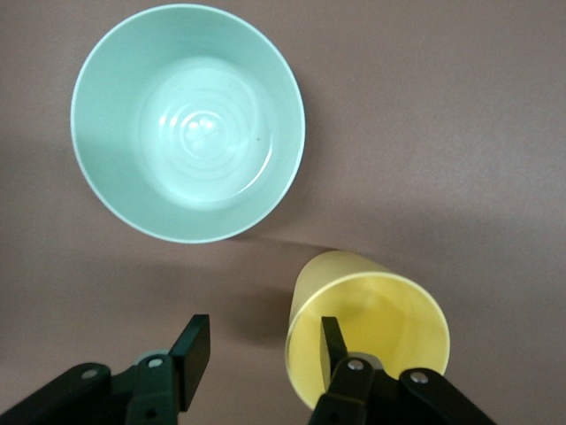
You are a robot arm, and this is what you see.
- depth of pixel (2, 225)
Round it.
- 0.22 m
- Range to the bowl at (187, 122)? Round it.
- 0.22 m
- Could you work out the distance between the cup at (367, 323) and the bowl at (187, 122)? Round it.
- 0.17 m
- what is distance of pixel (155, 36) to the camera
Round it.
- 0.18 m
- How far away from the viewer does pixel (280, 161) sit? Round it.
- 0.21 m
